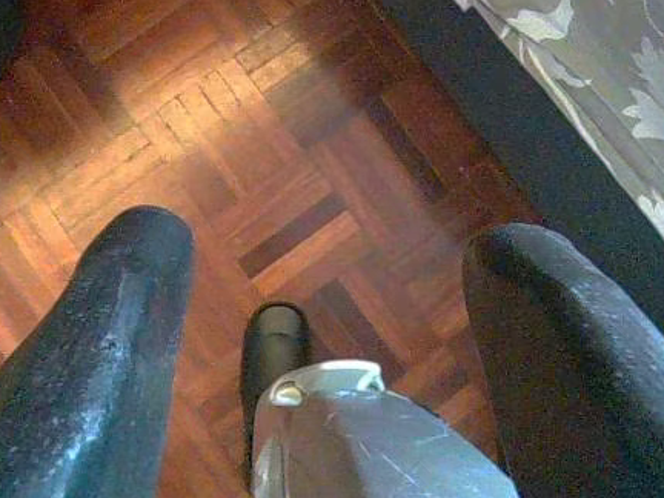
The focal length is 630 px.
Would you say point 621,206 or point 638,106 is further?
point 621,206

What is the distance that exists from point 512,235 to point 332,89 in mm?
578

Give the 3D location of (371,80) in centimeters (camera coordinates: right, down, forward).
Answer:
(4.0, -17.7, 65.3)

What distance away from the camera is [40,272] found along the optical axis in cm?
62.6

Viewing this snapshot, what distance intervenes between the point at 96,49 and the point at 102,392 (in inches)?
25.44

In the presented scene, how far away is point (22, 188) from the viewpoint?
24.44 inches

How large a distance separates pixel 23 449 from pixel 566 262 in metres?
0.068

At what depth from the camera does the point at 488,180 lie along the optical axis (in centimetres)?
66.8

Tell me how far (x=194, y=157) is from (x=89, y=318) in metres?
0.595

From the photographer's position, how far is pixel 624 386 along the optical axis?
0.216ft

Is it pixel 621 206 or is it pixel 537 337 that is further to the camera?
pixel 621 206

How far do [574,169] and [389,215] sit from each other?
202mm

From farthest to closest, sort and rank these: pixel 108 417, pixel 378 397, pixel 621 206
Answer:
pixel 621 206, pixel 378 397, pixel 108 417

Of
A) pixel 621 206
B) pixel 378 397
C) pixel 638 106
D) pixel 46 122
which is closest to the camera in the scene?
pixel 378 397

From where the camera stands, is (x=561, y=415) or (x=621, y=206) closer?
(x=561, y=415)

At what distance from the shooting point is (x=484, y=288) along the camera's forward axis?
0.329ft

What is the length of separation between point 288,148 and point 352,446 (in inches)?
19.18

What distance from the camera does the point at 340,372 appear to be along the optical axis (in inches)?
14.00

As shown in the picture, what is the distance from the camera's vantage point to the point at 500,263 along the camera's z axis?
9.4 cm

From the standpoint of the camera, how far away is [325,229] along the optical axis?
656 millimetres

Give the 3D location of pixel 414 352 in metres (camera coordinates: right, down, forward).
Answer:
(0.085, 0.109, 0.670)

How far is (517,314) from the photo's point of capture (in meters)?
0.089

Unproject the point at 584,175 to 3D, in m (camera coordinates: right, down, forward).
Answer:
(0.199, -0.058, 0.504)
